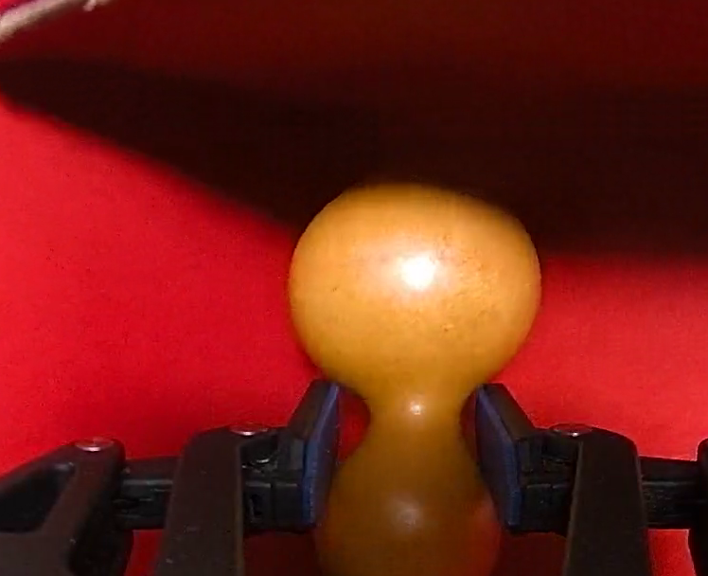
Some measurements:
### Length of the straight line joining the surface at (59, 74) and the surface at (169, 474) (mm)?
107 millimeters

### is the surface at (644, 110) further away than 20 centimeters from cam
No

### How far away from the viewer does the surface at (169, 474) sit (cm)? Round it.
10 centimeters

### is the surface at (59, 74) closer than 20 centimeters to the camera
Yes

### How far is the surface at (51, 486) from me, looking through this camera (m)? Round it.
0.08 meters

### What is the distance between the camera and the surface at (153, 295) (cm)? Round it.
19 centimeters

